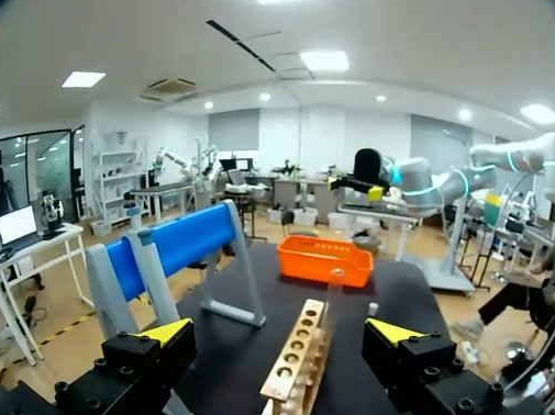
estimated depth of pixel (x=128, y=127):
157 inches.
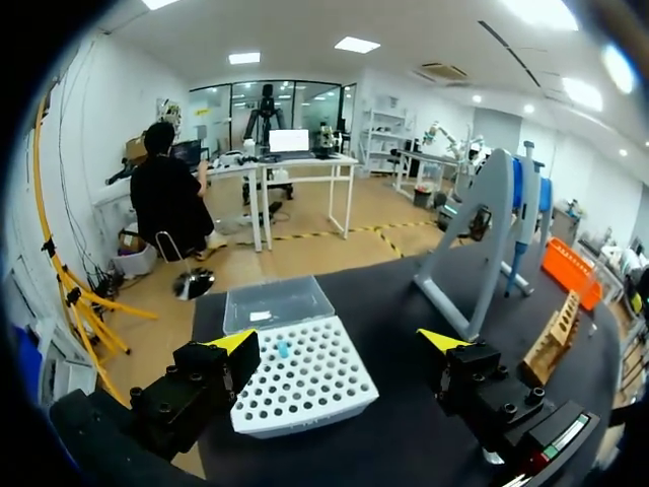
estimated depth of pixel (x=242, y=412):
5 inches.
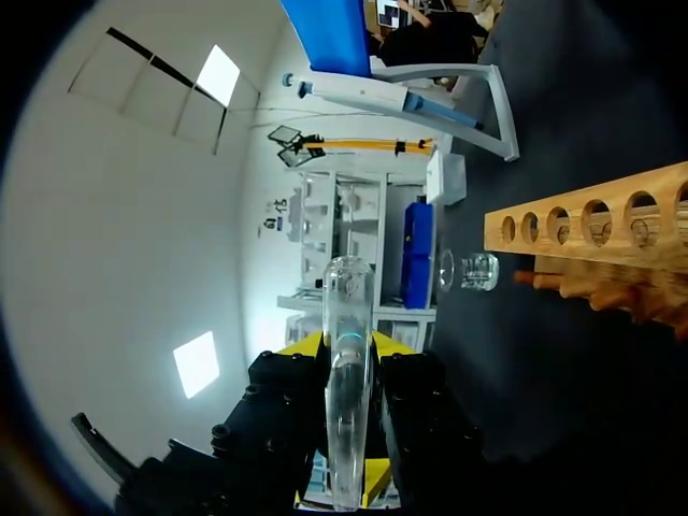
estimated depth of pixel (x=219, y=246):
87 inches.
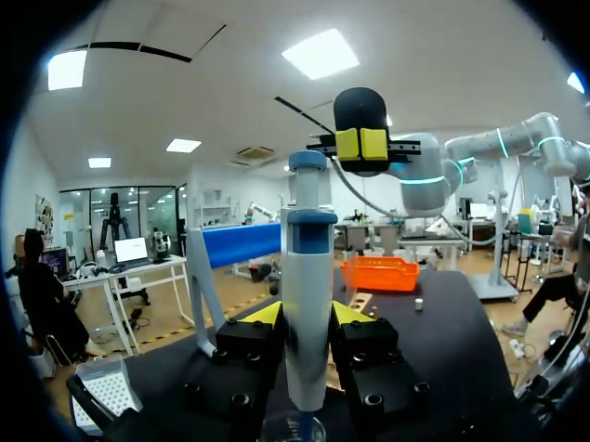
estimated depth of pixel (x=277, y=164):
204 inches.
